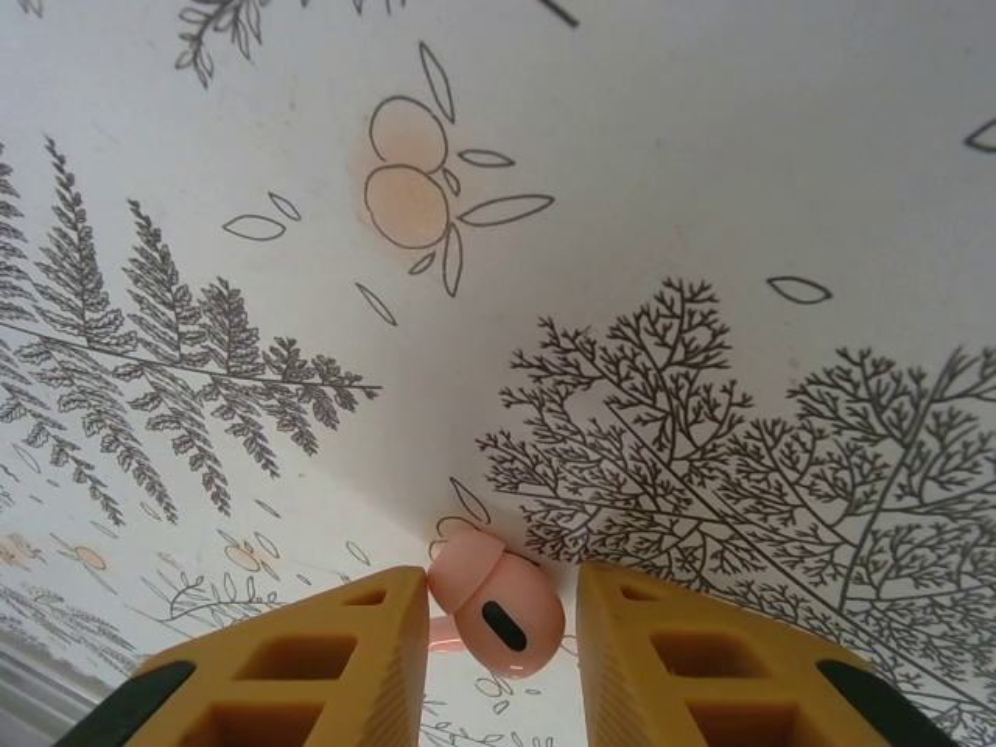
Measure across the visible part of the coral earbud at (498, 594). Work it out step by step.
Physical size: about 1.5 cm
Opposite edges: (476, 655), (513, 554)
Size in the image = sqrt((513 - 476)^2 + (655 - 554)^2) = 108 px
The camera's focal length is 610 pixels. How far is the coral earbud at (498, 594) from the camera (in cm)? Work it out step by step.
Depth = focal length * physical size / size in the image = 610 * 1.5 / 108 = 8.5 cm
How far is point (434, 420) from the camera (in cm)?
8.4
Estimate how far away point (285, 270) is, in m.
0.078
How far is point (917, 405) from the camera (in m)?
0.061
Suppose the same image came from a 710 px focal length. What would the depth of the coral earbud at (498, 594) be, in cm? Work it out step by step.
Depth = focal length * physical size / size in the image = 710 * 1.5 / 108 = 9.9 cm
